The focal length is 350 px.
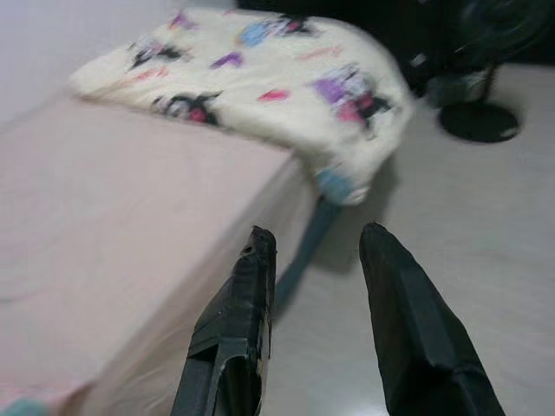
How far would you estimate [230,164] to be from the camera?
0.803 m

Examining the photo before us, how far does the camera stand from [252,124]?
83.8 cm

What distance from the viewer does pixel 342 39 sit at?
110.6 centimetres

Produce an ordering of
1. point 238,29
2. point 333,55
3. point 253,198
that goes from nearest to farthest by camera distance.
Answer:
1. point 253,198
2. point 333,55
3. point 238,29

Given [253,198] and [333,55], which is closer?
[253,198]

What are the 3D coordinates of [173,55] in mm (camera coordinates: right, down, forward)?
(-348, -496, 1159)

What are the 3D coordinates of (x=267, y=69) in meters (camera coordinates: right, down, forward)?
(-0.037, -0.390, 1.013)

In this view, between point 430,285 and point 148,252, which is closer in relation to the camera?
point 430,285

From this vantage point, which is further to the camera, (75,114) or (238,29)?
(238,29)

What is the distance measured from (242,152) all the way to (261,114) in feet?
0.326

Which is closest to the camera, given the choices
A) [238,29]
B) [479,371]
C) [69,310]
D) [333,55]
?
[479,371]

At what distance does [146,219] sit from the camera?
0.708 meters

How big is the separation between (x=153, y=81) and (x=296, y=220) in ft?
1.918

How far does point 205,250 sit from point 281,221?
0.227 meters

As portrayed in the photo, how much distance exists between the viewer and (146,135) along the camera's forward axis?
91.6 cm

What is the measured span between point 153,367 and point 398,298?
61.4cm

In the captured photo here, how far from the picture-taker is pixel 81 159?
0.878 meters

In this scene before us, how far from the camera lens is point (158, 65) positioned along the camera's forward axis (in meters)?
1.102

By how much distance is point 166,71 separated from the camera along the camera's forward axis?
1.066 metres

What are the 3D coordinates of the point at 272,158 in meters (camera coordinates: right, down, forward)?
(-0.017, -0.108, 0.798)

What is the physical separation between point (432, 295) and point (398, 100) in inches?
40.63

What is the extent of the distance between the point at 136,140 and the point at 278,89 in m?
0.386

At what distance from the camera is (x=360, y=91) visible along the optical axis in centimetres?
93.1
